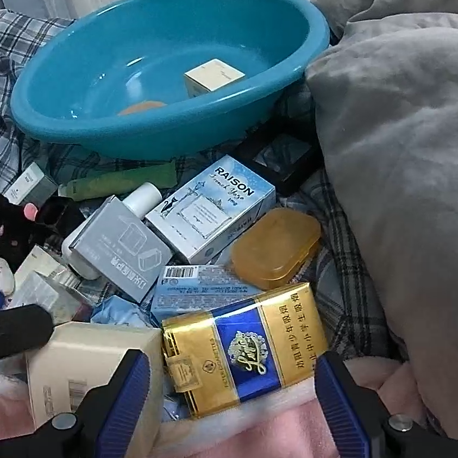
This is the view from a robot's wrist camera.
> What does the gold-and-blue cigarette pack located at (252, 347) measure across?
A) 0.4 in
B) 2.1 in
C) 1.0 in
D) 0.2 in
B
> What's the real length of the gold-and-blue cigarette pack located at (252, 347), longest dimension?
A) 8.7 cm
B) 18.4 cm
A
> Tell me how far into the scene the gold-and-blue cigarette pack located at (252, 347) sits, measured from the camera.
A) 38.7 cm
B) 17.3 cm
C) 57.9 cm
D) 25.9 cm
B
